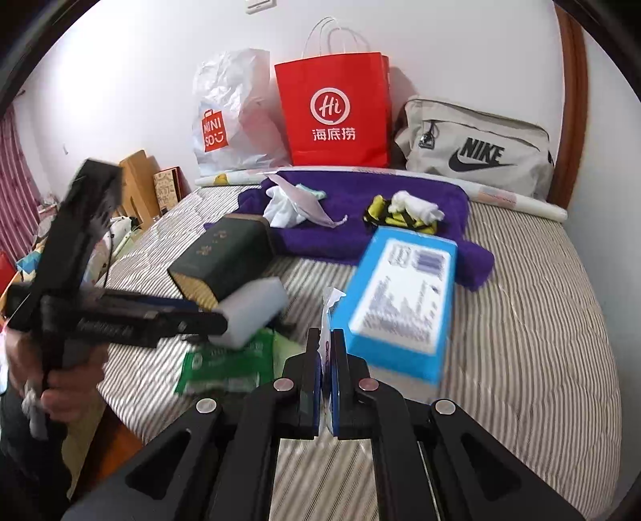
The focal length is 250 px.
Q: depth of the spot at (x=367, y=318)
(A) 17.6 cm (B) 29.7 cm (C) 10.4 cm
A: A
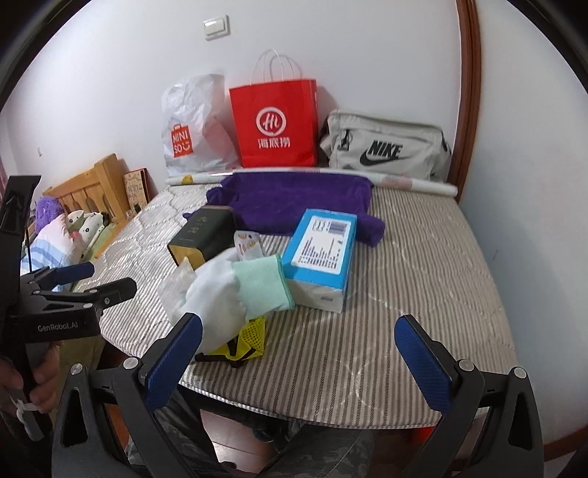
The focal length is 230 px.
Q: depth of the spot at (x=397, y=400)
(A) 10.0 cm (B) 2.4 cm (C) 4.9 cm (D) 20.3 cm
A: D
